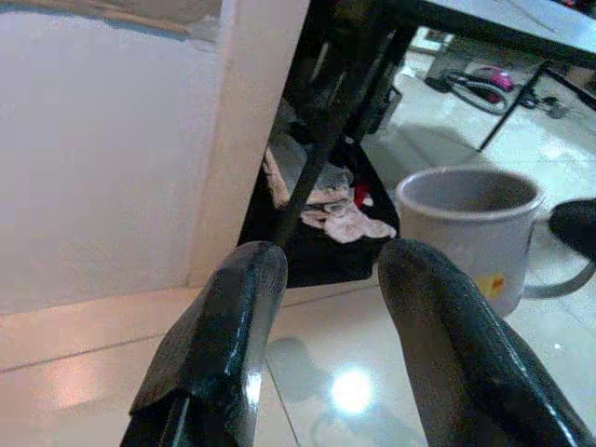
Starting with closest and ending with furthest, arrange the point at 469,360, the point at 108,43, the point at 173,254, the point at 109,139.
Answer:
the point at 469,360 → the point at 108,43 → the point at 109,139 → the point at 173,254

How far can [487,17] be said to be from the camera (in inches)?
20.22

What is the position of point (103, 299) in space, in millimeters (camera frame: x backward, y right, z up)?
(-833, -436, -168)

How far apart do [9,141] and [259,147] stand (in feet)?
1.19

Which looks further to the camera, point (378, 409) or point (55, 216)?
point (378, 409)

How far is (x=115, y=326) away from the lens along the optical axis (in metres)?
0.80

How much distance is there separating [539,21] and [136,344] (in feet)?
3.27

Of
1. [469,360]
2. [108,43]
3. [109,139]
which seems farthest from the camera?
[109,139]

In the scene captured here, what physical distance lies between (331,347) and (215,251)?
0.36 m

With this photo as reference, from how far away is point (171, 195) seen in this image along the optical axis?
0.69 m

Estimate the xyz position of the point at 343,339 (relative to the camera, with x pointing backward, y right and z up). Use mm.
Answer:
(-936, 103, -287)

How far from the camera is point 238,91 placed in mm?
579

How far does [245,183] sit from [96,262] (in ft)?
1.10

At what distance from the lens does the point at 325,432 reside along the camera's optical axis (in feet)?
2.58

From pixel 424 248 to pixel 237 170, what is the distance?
0.64 metres

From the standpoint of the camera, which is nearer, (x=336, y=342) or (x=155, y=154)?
(x=155, y=154)

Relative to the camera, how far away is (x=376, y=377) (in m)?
0.89

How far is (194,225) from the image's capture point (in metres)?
0.78

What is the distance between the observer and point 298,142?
976 millimetres

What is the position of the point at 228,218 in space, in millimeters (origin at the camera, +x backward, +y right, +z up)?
(-801, -153, 10)

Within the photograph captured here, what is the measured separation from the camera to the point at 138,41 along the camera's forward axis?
0.47m

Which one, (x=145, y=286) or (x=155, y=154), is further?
(x=145, y=286)
